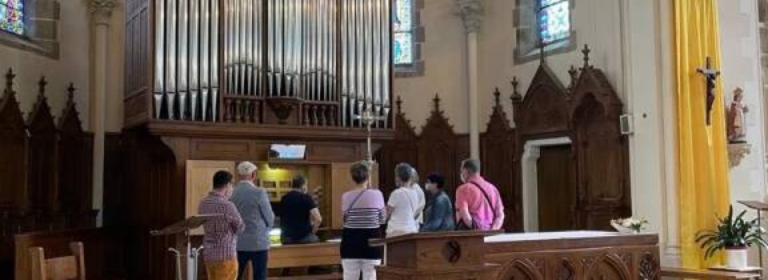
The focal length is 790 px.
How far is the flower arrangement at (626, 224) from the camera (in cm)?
671.9
